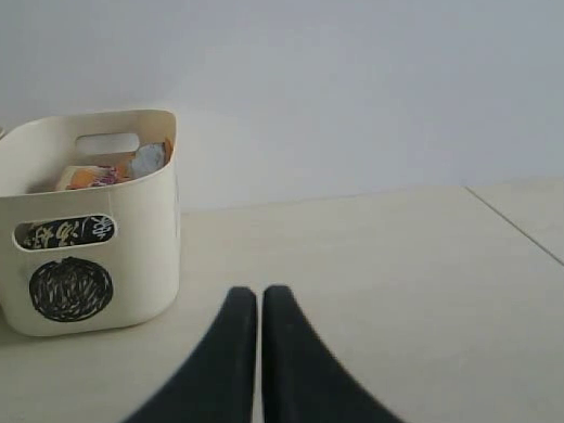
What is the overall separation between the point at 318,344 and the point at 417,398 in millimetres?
344

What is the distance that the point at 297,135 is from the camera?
0.674m

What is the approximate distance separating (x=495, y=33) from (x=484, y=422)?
1.508 ft

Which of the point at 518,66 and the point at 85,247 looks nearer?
the point at 85,247

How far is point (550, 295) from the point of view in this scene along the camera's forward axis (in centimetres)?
51.5

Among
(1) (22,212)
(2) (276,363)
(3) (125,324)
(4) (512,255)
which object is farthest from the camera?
(4) (512,255)

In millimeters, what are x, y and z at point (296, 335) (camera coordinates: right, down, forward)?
(2, 21, 94)

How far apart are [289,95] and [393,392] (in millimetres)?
370

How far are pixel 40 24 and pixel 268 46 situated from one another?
0.252m

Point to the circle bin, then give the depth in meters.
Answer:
(138, 257), 0.459 meters

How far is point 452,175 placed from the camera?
734 mm

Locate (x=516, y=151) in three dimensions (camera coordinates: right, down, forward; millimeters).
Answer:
(315, -82, 730)

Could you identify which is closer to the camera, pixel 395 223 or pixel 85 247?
pixel 85 247

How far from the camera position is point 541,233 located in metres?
0.620

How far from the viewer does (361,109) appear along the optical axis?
66.9 centimetres

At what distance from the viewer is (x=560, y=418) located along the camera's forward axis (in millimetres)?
385

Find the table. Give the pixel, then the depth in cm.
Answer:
[539,241], 60.5 cm

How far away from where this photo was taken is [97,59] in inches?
23.48

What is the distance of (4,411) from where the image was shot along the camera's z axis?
0.404m
